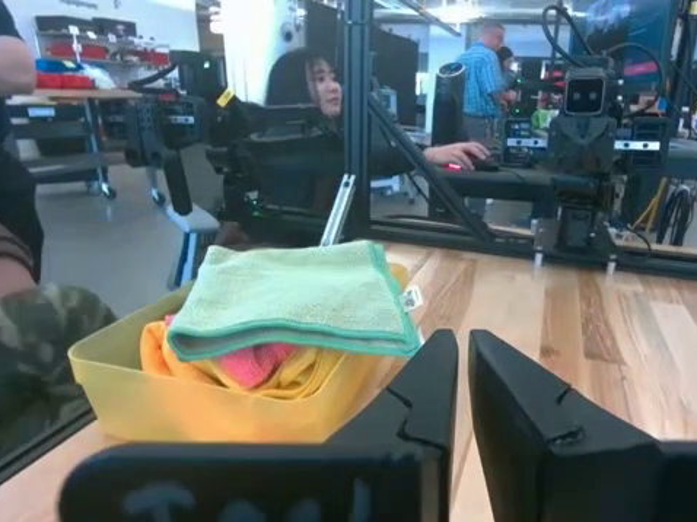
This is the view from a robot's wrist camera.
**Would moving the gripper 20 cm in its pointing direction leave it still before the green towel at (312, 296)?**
Yes

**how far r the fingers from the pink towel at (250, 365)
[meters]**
0.258 m

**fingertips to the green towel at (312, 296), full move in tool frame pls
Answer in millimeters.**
Left 93 mm, then down 97 mm, then forward 242 mm

